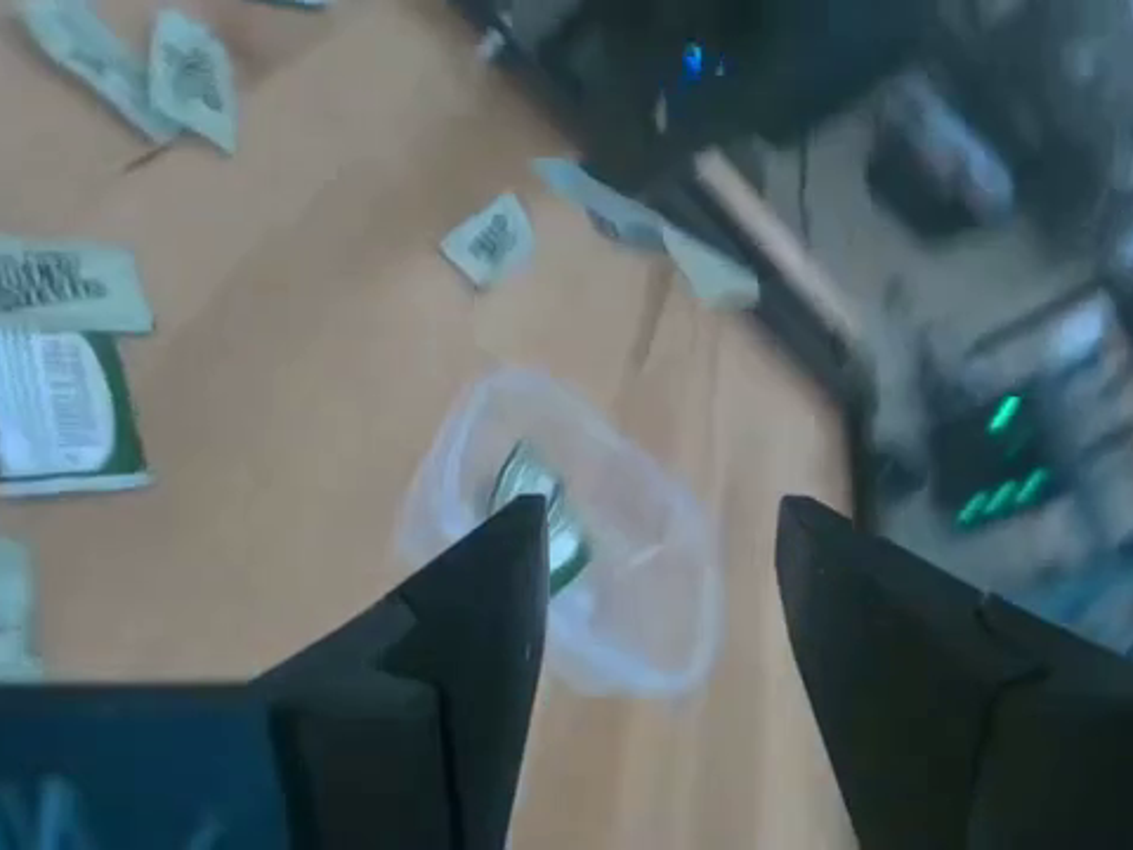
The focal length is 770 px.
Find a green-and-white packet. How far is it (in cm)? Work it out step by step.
Pixel: (192, 81)
Edges: (149, 81), (232, 81)
Size in pixels = 232 - 149 = 83 px
Actual size: about 3.5 cm
Depth = focal length * actual size / size in pixels = 770 * 3.5 / 83 = 32.5 cm
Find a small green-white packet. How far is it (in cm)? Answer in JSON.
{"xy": [60, 437], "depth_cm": 22.3}
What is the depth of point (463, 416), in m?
0.34
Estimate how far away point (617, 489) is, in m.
0.40
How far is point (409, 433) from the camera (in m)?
0.32
